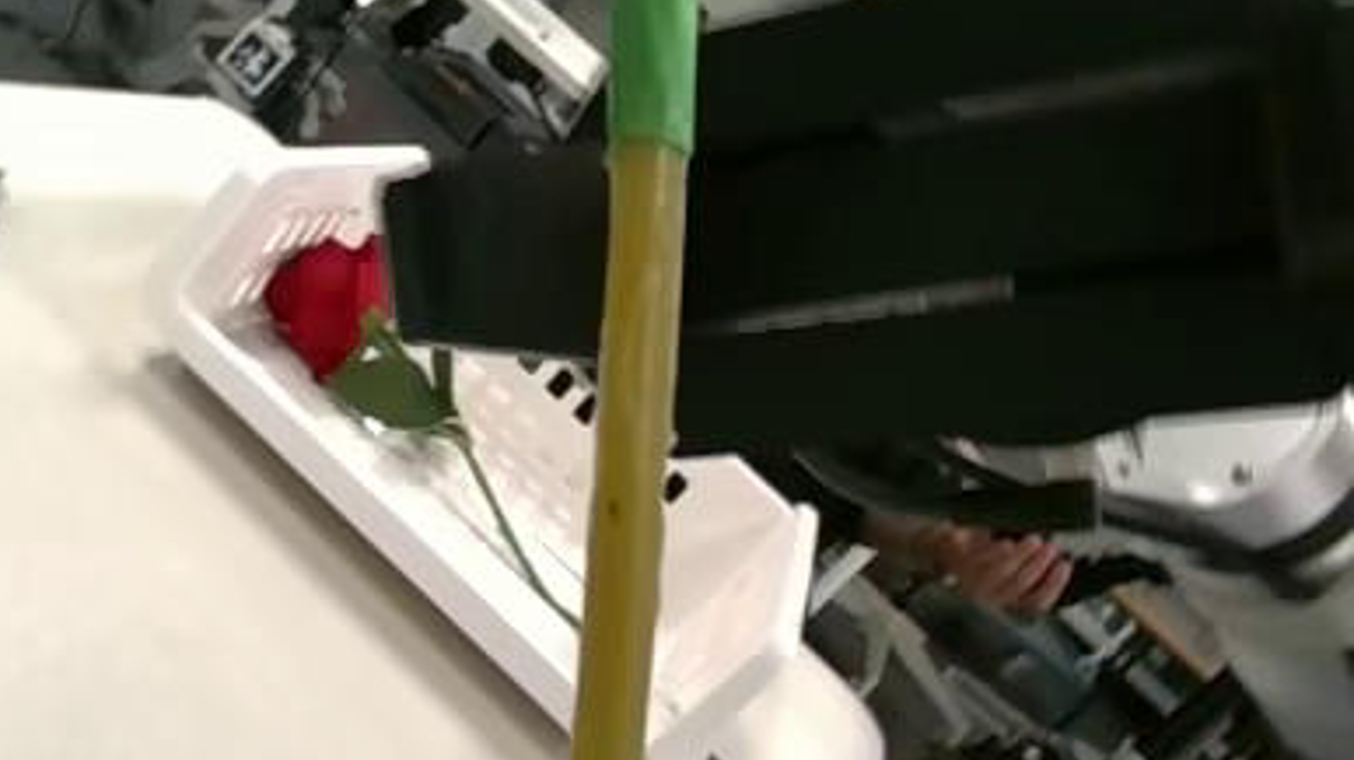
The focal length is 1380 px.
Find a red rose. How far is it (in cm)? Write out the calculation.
Position in the image: (320, 306)
Edges: (293, 256), (362, 325)
Span in the image = sqrt((362 - 293)**2 + (325 - 256)**2) = 98 px
True span ~ 5.7 cm
Depth = focal length * true span / span in the image = 1380 * 5.7 / 98 = 80.3 cm
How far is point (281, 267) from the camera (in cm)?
79.6
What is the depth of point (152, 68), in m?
2.425
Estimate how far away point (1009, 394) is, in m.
0.187
